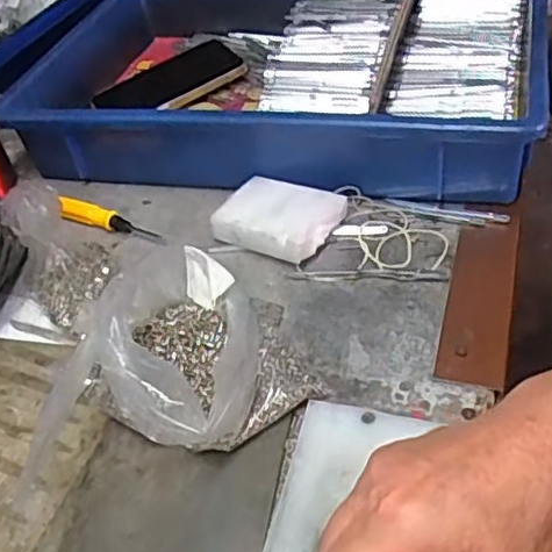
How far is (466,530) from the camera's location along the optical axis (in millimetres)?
238

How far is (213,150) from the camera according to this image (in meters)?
0.523

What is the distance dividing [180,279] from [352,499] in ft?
0.745

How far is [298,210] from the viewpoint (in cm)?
49.0

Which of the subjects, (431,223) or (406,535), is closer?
(406,535)

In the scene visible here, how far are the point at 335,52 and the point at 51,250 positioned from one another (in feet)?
0.955

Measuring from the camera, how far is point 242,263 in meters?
0.492

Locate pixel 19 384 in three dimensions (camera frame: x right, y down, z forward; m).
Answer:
(-0.160, 0.067, 0.433)

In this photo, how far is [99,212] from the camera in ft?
1.755

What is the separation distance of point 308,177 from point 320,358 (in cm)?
16.4

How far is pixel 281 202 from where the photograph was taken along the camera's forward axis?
49.5 cm

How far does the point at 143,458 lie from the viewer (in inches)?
15.11

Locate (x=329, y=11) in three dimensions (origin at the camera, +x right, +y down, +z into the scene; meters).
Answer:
(0.050, -0.246, 0.630)

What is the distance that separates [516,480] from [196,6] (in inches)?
24.58

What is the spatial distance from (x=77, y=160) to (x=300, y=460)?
1.086 ft

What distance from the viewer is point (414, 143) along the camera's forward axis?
0.463 m

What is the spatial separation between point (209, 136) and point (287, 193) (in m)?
0.073

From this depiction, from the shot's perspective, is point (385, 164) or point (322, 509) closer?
point (322, 509)

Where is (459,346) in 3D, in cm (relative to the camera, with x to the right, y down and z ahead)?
(10.8, 4.2, 40.6)

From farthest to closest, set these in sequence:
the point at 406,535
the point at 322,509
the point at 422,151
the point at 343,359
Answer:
the point at 422,151 > the point at 343,359 > the point at 322,509 > the point at 406,535

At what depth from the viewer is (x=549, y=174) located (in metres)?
1.440

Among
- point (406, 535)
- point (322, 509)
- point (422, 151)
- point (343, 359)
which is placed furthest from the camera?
point (422, 151)

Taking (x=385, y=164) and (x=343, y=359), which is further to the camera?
(x=385, y=164)
